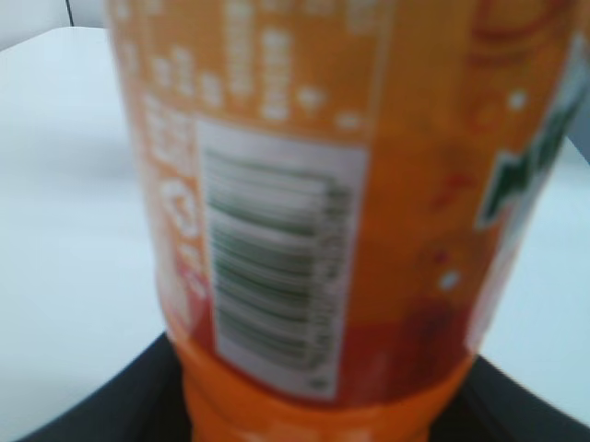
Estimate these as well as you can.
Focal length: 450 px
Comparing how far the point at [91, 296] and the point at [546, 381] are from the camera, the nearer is the point at [546, 381].
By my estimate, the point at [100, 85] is 41.7 centimeters from the camera.
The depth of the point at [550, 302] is 23.7 centimeters.
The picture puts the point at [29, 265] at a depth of 24.1 centimeters.
